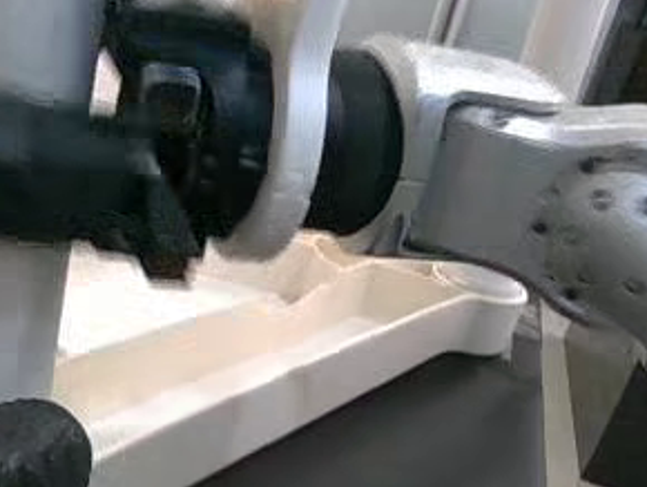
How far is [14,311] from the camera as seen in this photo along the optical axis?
0.716ft

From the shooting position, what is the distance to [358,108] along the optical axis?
0.728ft

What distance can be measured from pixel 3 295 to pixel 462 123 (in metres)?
0.118

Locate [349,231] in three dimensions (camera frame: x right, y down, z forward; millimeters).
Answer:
(6, -3, 238)

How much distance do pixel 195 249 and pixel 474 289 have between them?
330 millimetres

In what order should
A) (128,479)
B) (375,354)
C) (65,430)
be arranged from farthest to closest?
(375,354)
(128,479)
(65,430)

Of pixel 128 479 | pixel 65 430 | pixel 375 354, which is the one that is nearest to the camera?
pixel 65 430

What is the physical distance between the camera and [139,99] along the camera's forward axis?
203 mm

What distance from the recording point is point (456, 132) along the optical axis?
22.7cm

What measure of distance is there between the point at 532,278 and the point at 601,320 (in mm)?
21

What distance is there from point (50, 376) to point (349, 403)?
211 millimetres

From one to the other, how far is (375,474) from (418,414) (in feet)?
0.214

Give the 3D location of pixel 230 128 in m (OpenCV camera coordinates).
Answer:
(-0.021, -0.025, 0.205)

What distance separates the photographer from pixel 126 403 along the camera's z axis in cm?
35.0

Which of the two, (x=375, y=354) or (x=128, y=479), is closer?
(x=128, y=479)

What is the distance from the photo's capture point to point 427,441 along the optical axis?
1.366 ft

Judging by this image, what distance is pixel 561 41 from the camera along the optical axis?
477mm

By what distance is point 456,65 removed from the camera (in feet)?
0.776

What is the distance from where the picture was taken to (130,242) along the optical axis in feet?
0.669

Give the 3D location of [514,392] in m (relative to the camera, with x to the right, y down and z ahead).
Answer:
(0.102, 0.080, 0.488)

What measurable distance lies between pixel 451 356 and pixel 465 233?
288 mm

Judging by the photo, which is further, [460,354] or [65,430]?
[460,354]
